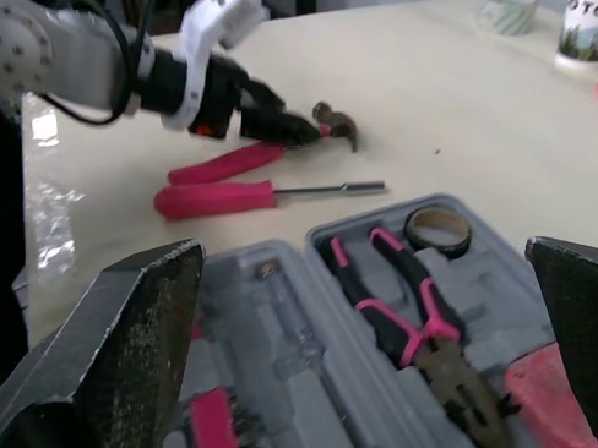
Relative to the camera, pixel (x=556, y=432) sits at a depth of 0.20 m.
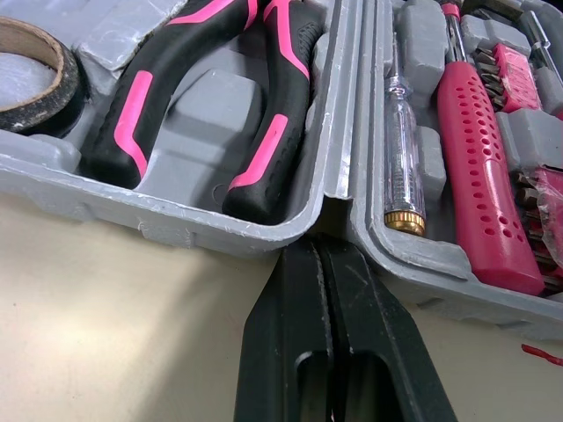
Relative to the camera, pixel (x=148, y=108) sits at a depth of 0.09 m.
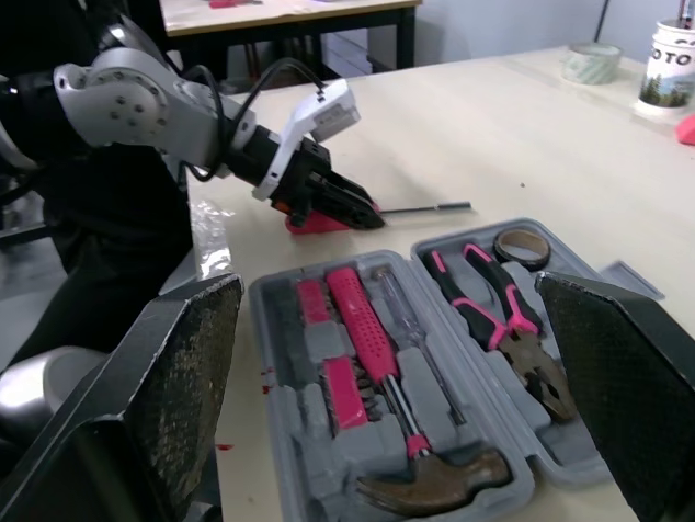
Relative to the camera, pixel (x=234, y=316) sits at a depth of 0.10 m.
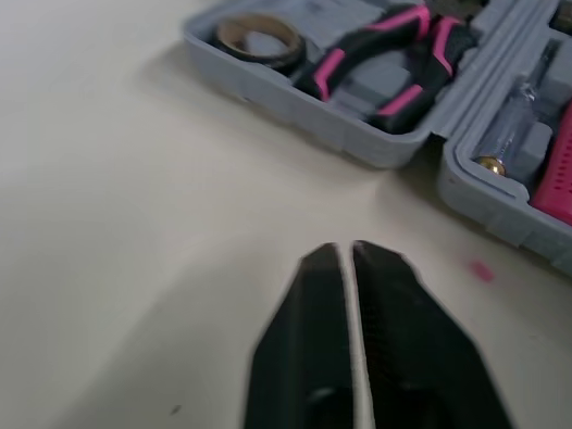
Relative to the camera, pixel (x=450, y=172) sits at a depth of 0.15 m.
